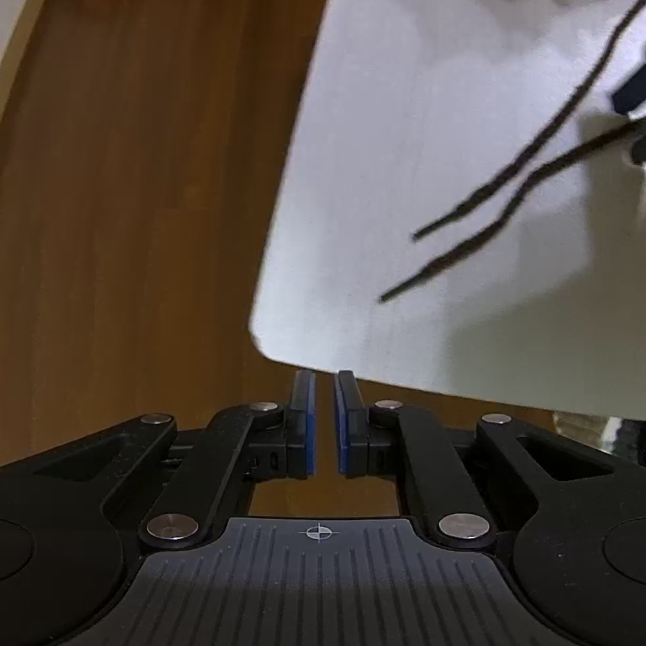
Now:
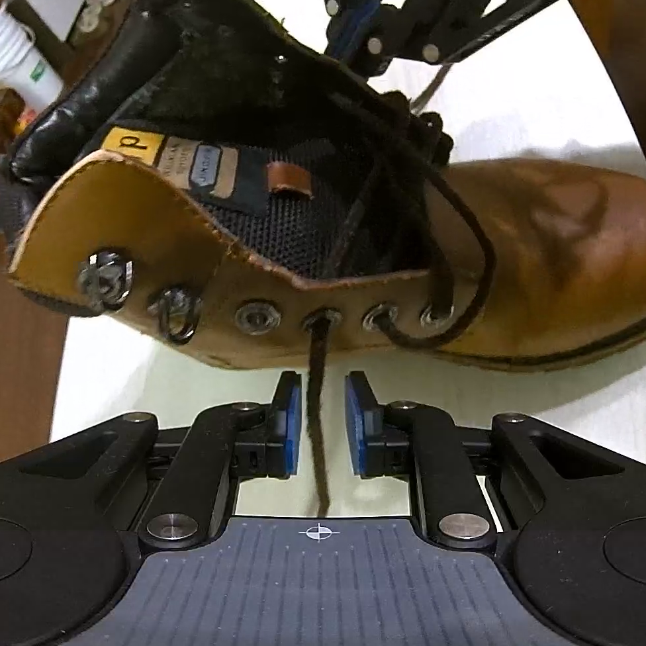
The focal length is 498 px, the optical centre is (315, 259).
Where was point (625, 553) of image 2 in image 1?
on the gripper
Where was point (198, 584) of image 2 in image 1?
on the gripper
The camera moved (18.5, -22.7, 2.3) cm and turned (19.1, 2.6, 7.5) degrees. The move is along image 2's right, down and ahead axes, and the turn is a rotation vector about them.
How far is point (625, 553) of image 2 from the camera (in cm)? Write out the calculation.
In image 1: it moves with the camera, so can't triangulate
Depth by eye ~ 4.5 cm
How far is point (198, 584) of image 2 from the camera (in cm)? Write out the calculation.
In image 1: it moves with the camera, so can't triangulate
Depth by eye ~ 4.8 cm
